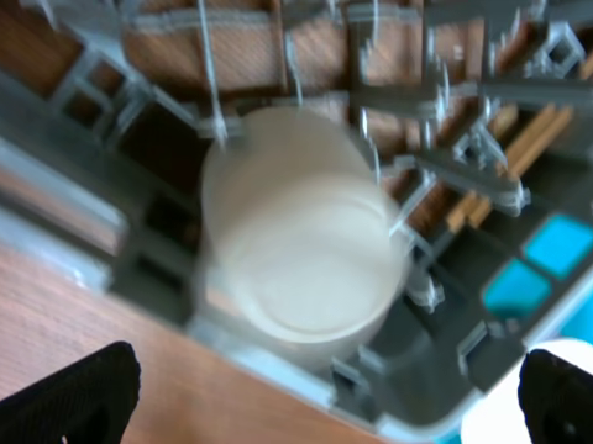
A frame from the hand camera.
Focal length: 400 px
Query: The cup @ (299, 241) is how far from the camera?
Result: 13.4 cm
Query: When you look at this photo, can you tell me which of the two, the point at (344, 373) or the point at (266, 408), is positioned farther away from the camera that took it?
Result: the point at (266, 408)
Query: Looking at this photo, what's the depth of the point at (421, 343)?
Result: 21.2 cm
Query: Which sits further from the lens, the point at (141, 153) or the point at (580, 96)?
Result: the point at (141, 153)
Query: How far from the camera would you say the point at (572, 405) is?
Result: 7.1 cm
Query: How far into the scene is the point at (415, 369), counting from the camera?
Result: 20.4 cm
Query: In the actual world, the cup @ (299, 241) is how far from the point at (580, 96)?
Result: 12.7 cm
